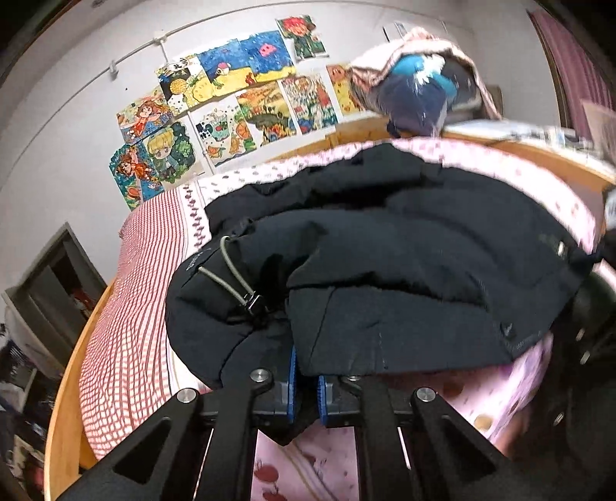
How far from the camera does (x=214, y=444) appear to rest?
0.157 feet

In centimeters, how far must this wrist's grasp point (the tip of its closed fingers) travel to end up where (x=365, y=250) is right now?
6.7

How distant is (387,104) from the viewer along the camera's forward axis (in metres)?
0.66

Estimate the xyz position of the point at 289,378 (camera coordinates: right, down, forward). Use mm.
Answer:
(-5, 42, 83)

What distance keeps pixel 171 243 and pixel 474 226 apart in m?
0.52

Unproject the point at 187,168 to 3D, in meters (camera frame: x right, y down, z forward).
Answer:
(-0.624, -0.526, 1.082)

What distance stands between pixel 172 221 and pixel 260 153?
85.9cm

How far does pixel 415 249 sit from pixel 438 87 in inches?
29.14

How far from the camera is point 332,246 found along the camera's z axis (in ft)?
0.53

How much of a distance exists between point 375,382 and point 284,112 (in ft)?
4.59

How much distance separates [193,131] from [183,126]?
0.220 feet

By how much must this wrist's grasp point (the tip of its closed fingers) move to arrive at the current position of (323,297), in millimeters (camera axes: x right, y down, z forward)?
(11, -17, 7)

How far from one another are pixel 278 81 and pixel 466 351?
56.83 inches

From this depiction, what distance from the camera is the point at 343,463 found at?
0.11 meters

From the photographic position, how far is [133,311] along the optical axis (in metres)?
0.27

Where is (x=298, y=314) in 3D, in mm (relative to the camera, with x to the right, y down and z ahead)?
(-3, 25, 127)

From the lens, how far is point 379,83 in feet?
2.01

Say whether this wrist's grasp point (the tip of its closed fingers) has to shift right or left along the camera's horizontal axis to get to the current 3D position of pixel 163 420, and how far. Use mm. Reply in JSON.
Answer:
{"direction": "left", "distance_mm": 44}

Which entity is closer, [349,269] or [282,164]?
[349,269]

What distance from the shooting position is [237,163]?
117.7 cm

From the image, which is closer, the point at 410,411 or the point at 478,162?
the point at 410,411

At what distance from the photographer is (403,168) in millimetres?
321

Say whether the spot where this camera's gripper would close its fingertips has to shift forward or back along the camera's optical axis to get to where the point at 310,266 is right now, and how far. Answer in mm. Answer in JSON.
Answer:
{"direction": "forward", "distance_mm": 23}

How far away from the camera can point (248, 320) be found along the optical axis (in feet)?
0.50

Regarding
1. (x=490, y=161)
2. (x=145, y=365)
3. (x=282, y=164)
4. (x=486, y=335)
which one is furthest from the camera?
(x=282, y=164)

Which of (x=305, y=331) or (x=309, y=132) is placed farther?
(x=309, y=132)

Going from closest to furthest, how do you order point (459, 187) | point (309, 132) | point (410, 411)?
point (410, 411) → point (459, 187) → point (309, 132)
